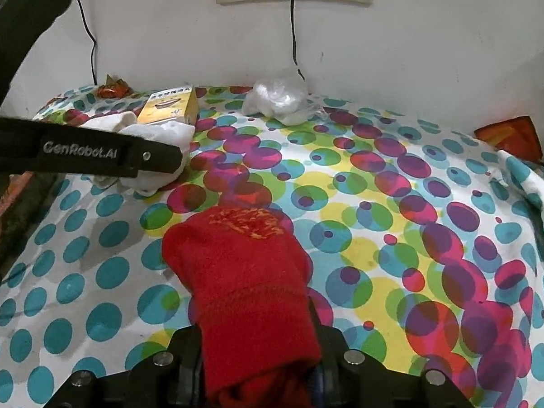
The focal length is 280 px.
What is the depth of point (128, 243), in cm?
17.3
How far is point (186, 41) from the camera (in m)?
0.292
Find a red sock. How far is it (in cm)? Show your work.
Position in the image: (245, 271)
Edges: (199, 325), (307, 291)
Size in the image = √((307 − 199)² + (325 − 291)²) = 113 px
Actual size ≈ 3.7 cm
Depth = focal length × actual size ÷ size in the image = 280 × 3.7 ÷ 113 = 9.2 cm
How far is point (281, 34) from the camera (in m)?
0.246
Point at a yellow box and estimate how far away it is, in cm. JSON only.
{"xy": [177, 104], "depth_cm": 23.9}
